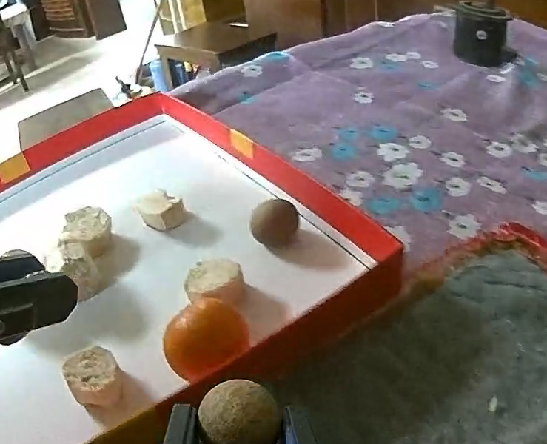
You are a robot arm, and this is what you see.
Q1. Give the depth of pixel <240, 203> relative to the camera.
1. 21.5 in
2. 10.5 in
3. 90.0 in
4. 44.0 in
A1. 2

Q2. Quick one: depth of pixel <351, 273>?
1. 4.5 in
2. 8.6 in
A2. 2

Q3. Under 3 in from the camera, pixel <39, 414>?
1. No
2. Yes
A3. 1

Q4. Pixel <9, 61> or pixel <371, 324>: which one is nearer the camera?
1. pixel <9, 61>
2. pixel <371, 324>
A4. 2

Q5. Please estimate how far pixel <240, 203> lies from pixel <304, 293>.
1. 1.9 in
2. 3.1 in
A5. 2

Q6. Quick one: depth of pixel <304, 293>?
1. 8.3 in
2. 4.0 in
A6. 1

